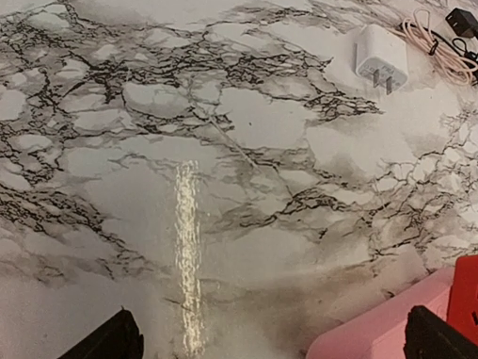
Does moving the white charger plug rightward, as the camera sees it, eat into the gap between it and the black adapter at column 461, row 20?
yes
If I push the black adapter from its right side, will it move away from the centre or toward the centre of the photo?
toward the centre
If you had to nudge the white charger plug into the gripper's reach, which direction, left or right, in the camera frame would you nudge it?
left
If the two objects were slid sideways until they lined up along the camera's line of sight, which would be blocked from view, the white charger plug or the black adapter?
the black adapter
